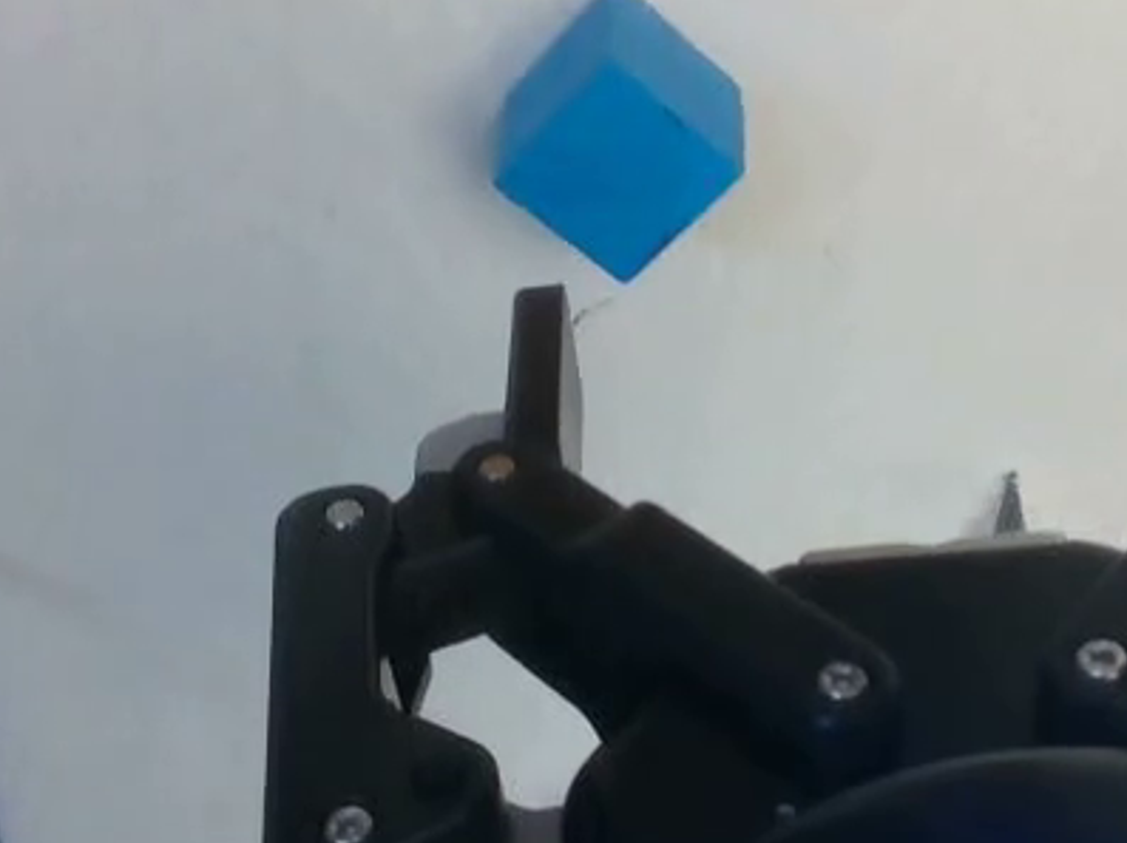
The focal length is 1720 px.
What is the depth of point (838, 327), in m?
0.549
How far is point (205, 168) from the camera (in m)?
0.514
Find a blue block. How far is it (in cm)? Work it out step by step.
Pixel: (623, 131)
Endpoints: (545, 223), (698, 51)
Size in the image = sqrt((698 - 545)**2 + (223 - 51)**2) = 230 px
Actual size ~ 6.5 cm
Depth = focal length * actual size / size in the image = 1720 * 6.5 / 230 = 48.6 cm
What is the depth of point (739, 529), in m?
0.604
